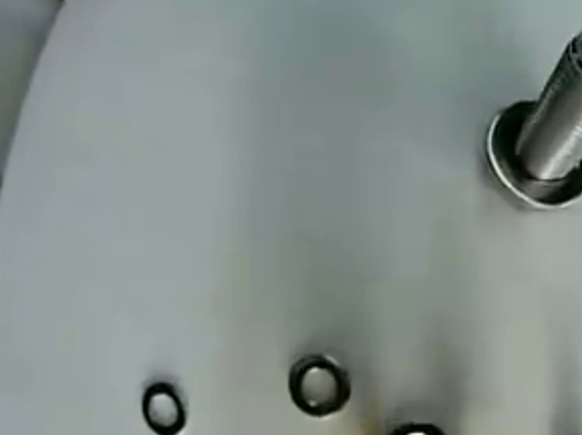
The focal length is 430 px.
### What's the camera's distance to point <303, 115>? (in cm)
15.2cm.

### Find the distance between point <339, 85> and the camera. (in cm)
15.3cm.

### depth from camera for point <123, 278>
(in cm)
15.2cm.

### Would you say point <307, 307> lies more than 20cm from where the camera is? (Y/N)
N.

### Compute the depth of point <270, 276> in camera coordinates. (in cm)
13.7cm.

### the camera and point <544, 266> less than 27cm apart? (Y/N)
Y.

